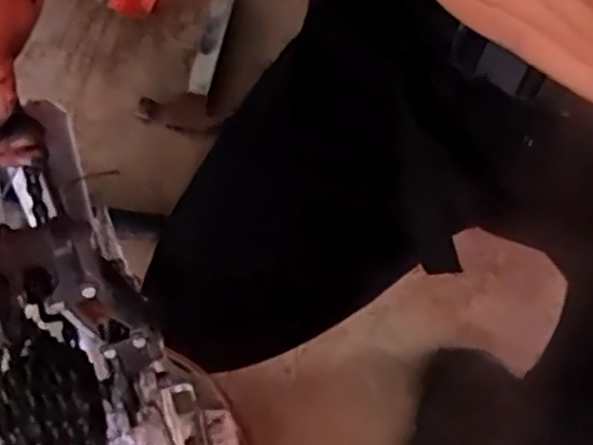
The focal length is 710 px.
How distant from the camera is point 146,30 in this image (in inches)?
36.28

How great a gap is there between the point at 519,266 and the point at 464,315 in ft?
0.297

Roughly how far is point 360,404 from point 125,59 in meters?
0.515

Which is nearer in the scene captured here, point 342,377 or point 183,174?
point 342,377

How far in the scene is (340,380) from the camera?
0.788 m

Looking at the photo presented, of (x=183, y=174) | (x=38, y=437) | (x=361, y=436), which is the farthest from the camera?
(x=183, y=174)

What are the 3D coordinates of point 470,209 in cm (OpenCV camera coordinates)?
(13.1, -1.0, 52.9)

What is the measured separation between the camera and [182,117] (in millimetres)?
874

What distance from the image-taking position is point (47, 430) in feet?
1.068

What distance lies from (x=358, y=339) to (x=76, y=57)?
1.612ft

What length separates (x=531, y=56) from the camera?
1.446ft

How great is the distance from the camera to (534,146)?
1.508 feet

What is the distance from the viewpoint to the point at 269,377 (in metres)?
0.780

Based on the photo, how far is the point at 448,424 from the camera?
59.7 centimetres

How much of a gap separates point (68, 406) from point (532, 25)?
321mm

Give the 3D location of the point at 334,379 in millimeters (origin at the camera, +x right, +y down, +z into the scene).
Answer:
(43, 176, 788)

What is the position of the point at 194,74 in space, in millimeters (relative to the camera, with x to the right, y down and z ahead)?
(-126, -182, 887)

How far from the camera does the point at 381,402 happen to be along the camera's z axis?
784 millimetres

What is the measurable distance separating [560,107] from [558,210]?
0.066 m

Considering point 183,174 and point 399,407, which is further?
point 183,174

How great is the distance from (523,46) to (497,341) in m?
0.447

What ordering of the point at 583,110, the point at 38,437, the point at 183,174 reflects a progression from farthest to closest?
the point at 183,174 → the point at 583,110 → the point at 38,437

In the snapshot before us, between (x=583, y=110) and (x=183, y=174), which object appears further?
(x=183, y=174)
